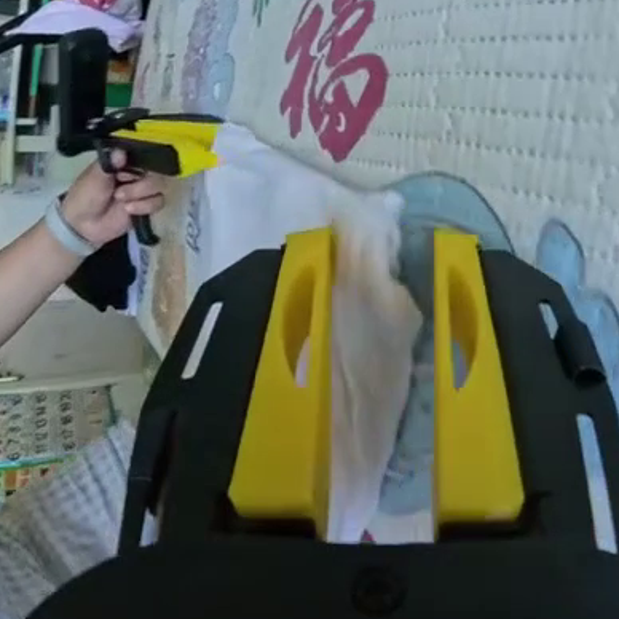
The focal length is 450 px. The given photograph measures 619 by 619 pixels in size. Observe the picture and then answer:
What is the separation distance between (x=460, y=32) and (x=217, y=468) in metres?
0.148

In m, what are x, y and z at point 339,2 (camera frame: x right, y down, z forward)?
(0.010, -0.145, 0.181)

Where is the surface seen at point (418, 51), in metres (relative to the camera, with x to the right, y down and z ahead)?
(0.039, -0.096, 0.145)

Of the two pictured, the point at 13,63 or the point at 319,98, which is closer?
the point at 319,98

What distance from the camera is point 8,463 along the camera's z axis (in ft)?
4.935

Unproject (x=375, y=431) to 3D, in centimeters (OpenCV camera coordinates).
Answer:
(2.8, 5.5, 19.5)

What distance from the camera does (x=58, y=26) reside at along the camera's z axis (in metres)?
0.869

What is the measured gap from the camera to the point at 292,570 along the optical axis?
52 millimetres

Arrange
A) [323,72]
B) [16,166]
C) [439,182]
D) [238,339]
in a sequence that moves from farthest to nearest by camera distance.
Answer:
[16,166] → [323,72] → [439,182] → [238,339]

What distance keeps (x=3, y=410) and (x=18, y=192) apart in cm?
110.7

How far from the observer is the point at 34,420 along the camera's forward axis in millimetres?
1754

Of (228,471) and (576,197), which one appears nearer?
(228,471)

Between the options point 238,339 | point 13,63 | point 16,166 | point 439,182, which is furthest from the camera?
point 16,166

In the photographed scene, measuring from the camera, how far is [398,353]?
17.6cm

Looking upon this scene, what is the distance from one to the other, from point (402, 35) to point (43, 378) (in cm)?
232.9

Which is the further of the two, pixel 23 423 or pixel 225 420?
pixel 23 423

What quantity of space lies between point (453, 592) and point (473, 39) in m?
0.152

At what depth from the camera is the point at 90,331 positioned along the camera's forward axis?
7.853ft

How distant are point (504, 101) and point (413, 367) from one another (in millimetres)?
103

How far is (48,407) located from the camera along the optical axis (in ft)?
6.047

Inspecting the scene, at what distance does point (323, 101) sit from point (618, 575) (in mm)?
210

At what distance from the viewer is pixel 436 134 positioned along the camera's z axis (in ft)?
0.477

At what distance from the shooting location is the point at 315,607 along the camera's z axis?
0.159 feet
